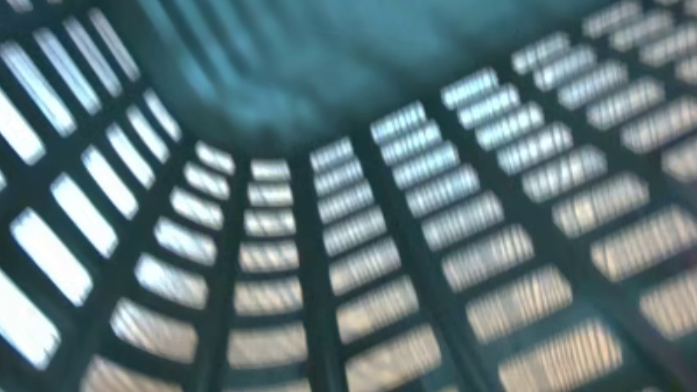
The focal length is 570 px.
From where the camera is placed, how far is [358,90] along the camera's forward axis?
12.51 inches

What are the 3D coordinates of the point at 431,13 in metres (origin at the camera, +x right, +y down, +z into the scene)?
(0.045, -0.097, 0.307)

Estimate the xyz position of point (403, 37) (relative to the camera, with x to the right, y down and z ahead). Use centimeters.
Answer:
(3.0, -8.5, 31.0)

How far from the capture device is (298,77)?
31.5 cm

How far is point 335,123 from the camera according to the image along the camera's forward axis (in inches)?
12.68

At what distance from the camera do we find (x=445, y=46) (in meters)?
0.312

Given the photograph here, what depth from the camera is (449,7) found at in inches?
12.04

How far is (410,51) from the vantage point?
0.313 meters

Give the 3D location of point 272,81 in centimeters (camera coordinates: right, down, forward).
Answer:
(-4.0, -6.1, 31.5)

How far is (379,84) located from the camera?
317 mm

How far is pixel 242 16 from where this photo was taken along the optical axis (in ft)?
0.991

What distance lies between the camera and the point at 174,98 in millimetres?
305
